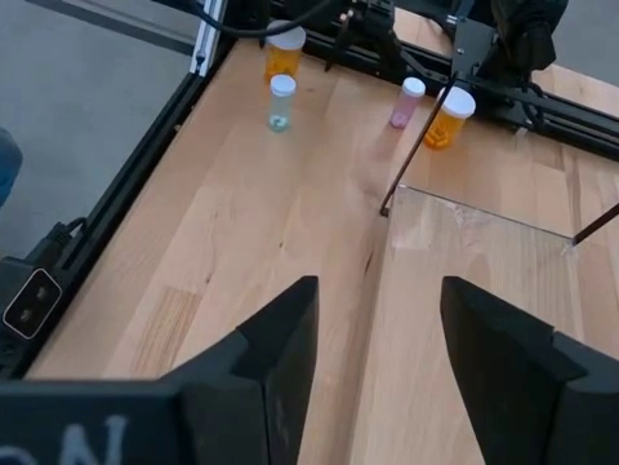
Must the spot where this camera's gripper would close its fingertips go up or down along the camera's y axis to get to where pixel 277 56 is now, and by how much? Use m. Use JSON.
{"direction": "up", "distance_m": 0.224}

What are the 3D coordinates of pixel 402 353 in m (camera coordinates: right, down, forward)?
(0.074, 0.095, 0.327)

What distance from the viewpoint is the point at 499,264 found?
0.389 m

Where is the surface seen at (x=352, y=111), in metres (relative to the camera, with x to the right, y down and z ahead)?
(0.056, -0.154, 0.531)

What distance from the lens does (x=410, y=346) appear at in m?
0.331

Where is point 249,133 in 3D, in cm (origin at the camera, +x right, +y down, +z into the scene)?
(-6.7, -11.2, 48.3)

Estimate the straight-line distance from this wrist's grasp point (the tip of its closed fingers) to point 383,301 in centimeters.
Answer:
24.8

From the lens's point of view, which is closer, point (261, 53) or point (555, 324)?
point (555, 324)

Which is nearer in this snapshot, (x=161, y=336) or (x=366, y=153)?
(x=161, y=336)

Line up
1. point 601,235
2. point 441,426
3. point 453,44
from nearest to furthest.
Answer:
point 441,426, point 601,235, point 453,44

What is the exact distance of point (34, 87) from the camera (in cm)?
148.0

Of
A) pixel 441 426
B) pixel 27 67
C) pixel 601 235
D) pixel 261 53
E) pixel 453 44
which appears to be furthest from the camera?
pixel 27 67

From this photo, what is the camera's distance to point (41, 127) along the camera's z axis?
4.596 feet

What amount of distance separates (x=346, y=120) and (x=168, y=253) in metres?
0.269

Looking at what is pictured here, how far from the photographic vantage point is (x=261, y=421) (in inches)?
2.56

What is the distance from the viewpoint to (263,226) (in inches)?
16.55

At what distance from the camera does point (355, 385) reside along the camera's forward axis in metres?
0.352

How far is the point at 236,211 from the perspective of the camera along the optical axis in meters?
0.425

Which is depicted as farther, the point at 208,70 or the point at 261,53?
the point at 261,53

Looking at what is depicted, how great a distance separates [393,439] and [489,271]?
179 mm

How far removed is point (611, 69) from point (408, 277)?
2912mm

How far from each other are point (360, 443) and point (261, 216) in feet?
0.752

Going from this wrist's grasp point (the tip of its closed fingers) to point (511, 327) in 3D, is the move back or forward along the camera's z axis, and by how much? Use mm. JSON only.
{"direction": "back", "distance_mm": 33}

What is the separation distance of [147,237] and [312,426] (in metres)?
0.221

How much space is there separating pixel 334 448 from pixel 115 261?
0.796 feet

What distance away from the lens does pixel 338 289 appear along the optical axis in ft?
1.302

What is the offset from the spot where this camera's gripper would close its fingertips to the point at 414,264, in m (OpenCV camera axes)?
(0.076, 0.010, 0.265)
